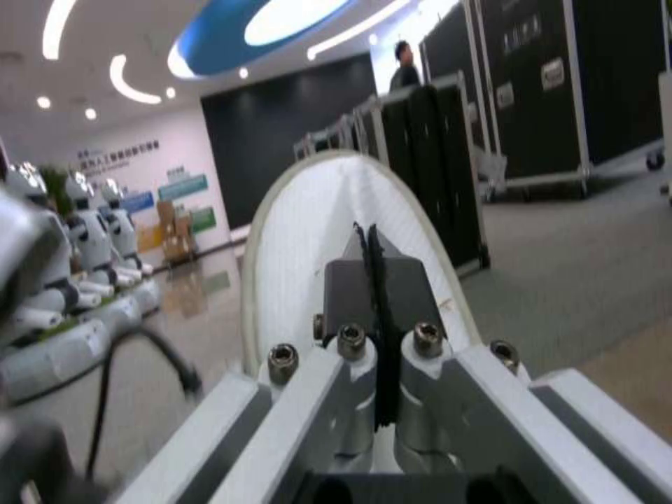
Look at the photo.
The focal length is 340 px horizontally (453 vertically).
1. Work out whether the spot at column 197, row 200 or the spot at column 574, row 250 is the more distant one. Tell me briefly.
The spot at column 197, row 200 sits farther back.
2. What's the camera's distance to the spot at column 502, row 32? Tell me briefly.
Looks like 2.39 metres.
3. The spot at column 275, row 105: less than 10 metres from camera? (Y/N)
Y
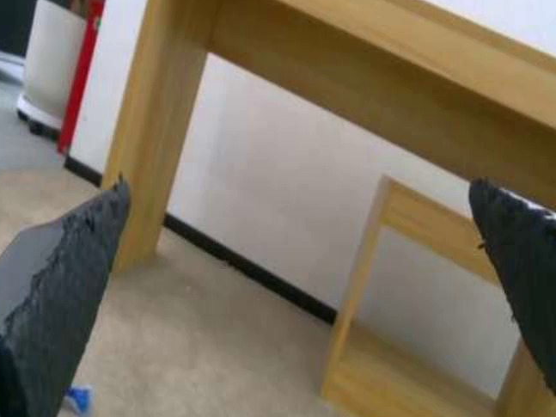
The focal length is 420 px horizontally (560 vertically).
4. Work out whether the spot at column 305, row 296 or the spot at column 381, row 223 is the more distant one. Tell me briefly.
The spot at column 305, row 296 sits farther back.
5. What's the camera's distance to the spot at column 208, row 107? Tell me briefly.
Looks like 1.67 metres.
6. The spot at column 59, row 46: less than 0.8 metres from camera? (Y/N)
N
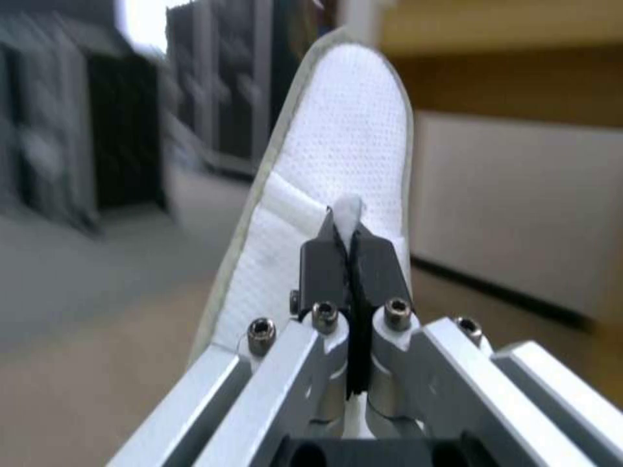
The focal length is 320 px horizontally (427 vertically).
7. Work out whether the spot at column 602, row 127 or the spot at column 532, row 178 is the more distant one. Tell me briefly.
The spot at column 532, row 178 sits farther back.
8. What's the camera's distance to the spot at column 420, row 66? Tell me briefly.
Looks like 0.96 metres.
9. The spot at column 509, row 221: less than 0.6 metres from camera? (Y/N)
N
